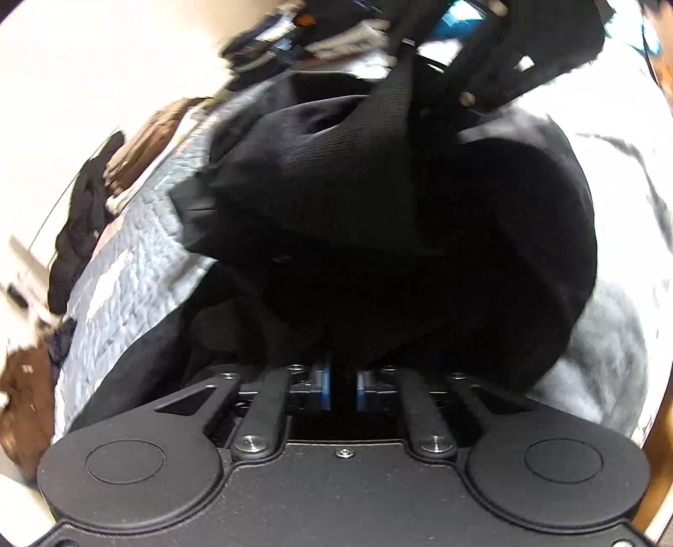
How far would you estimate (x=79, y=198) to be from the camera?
0.921 metres

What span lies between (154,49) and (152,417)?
1.966 m

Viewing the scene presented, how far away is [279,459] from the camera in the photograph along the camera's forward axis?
0.193 feet

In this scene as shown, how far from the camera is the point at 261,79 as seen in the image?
1.064 m

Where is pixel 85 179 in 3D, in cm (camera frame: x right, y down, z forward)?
(-109.2, -41.8, 93.8)

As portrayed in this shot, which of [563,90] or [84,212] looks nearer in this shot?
[563,90]

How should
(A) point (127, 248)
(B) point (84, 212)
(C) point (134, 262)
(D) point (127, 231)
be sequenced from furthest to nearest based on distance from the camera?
(B) point (84, 212) > (D) point (127, 231) > (A) point (127, 248) > (C) point (134, 262)

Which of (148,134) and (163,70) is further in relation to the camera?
(163,70)

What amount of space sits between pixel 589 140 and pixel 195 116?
1441mm

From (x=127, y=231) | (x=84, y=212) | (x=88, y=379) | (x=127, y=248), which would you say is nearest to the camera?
(x=88, y=379)

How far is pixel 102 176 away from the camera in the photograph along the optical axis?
0.954 meters

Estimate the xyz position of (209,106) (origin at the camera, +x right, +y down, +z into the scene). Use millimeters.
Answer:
(-635, -803, 1214)

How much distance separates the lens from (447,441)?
0.202 ft

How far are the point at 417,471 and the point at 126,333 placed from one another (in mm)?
463

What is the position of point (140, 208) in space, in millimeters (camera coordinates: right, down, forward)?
(-644, -219, 825)

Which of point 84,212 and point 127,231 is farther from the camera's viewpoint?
point 84,212

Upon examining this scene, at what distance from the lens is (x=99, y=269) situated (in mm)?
737

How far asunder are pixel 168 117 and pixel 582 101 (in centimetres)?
146.8

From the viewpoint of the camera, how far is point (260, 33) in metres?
0.901

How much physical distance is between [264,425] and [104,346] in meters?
0.513

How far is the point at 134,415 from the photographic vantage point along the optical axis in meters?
0.061

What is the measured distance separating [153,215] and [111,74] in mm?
1274

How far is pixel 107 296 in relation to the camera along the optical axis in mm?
535
